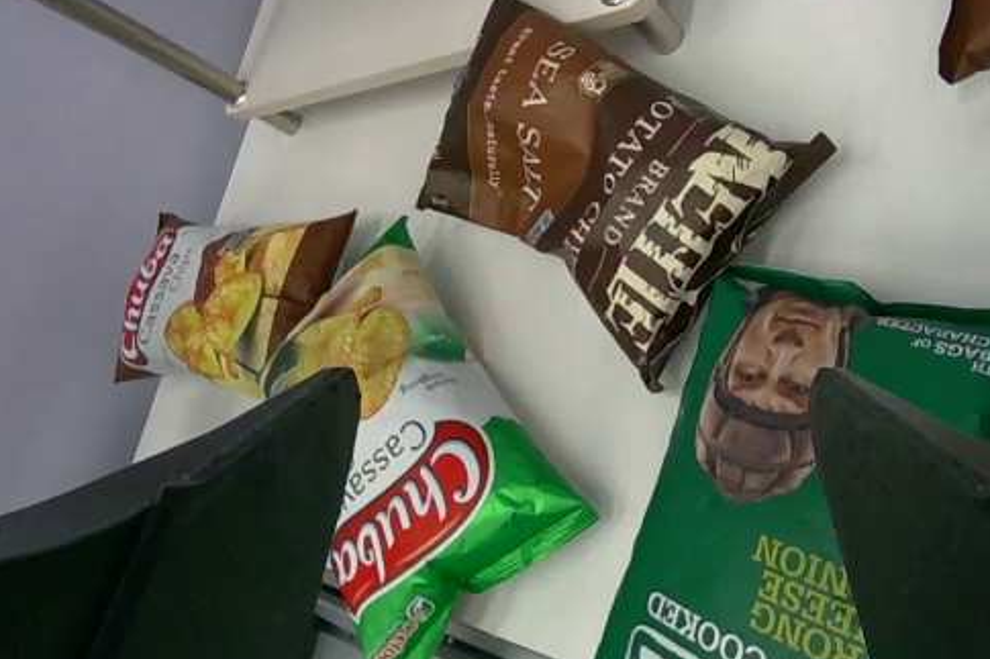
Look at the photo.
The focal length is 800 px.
**To blur out the part of the dark green REAL bag located at (733,649) for privacy, which half of the image should I blur, right or left? Return JSON.**
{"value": "right"}

**Suppose the photo fades out column by column, beginning on the right. Is the dark green REAL bag located at (733,649) gone before the middle of the picture? Return JSON.**
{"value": "yes"}

